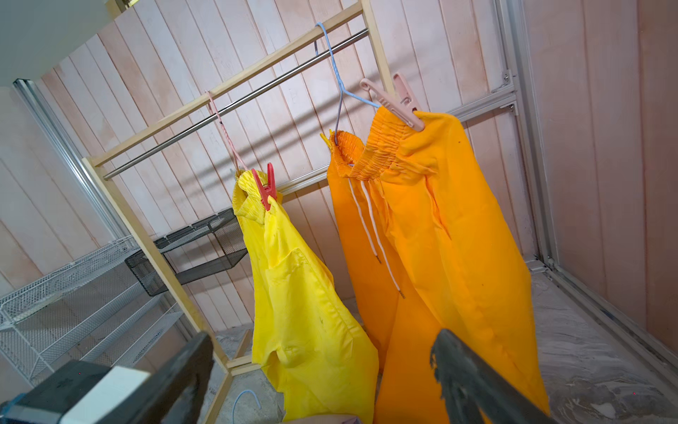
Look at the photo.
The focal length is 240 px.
Prompt: Would you say the red clothespin located at <272, 193> is left or right of the gripper? Tell me briefly.
Response: left

Prompt: How far ahead along the tool axis is the red clothespin located at <272, 193> from the TCP? Tell me briefly.
Response: 203 mm or so.

